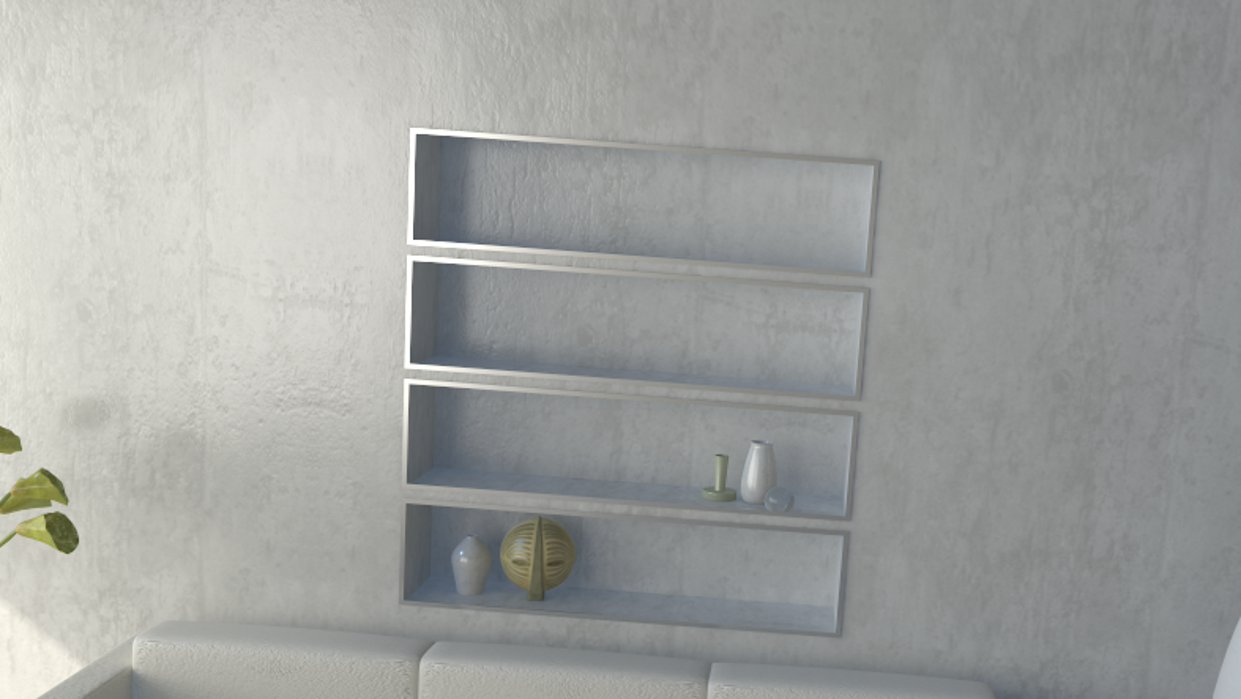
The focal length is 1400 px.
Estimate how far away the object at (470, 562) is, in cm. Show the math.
Opposite edges: (470, 536), (470, 596)
Real span ≈ 13.3 cm
Apparent span = 596 - 536 = 60 px
Distance from the camera = focal length · real span / apparent span = 1400 · 13.3 / 60 = 310.3 cm
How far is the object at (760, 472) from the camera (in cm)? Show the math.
Opposite edges: (763, 440), (756, 504)
Real span ≈ 13.9 cm
Apparent span = √((763 - 756)² + (504 - 440)²) = 64 px
Distance from the camera = focal length · real span / apparent span = 1400 · 13.9 / 64 = 304.1 cm
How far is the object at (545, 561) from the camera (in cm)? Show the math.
Opposite edges: (534, 518), (534, 599)
Real span ≈ 17.5 cm
Apparent span = 599 - 518 = 81 px
Distance from the camera = focal length · real span / apparent span = 1400 · 17.5 / 81 = 302.5 cm
